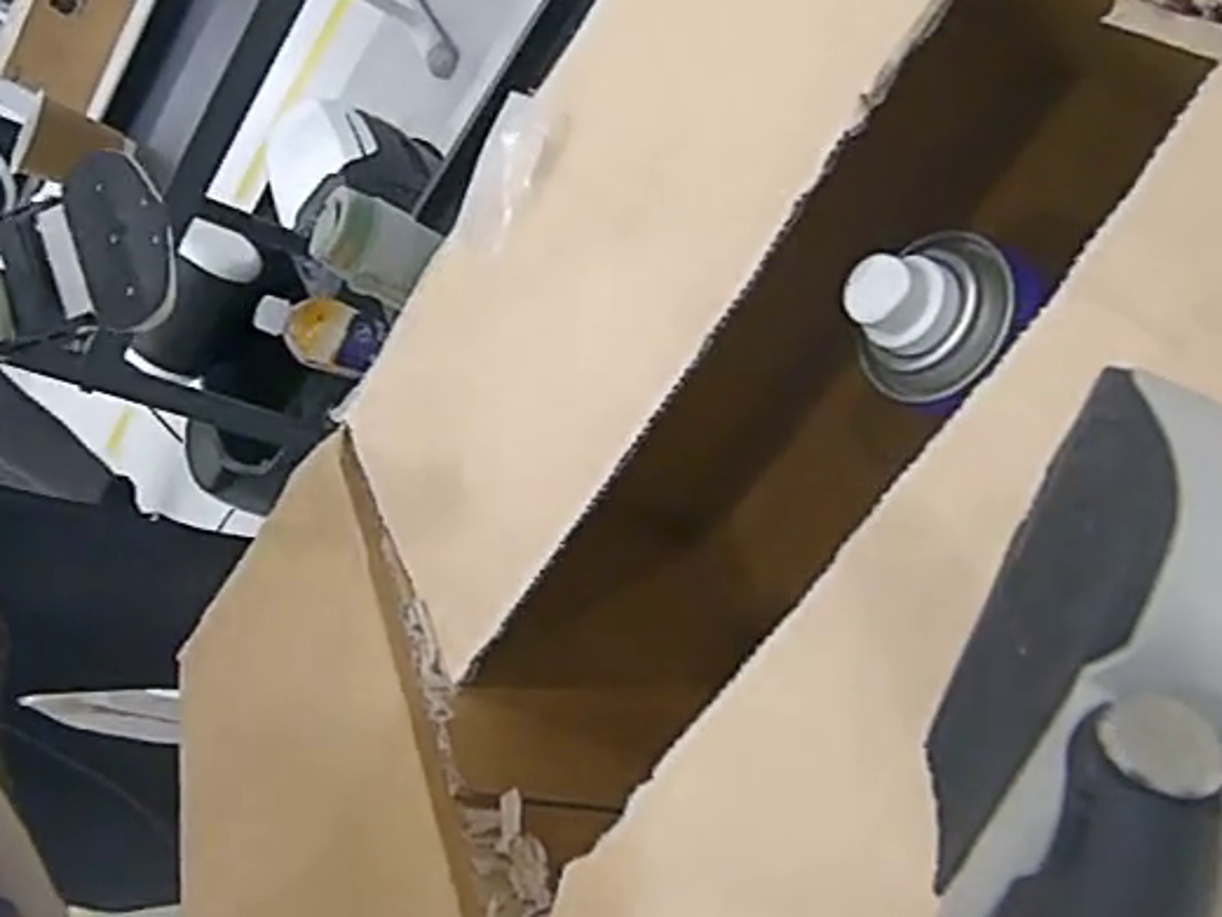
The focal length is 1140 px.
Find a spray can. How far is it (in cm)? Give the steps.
Pixel: (927, 310)
Edge pixels: (871, 383), (986, 238)
Size in pixels = √((986 − 871)² + (383 − 238)²) = 185 px
True size ≈ 4.4 cm
Distance = focal length × true size / size in pixels = 1140 × 4.4 / 185 = 27.1 cm
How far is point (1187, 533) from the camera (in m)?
0.080
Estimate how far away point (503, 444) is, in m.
0.309
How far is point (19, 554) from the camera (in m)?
0.861
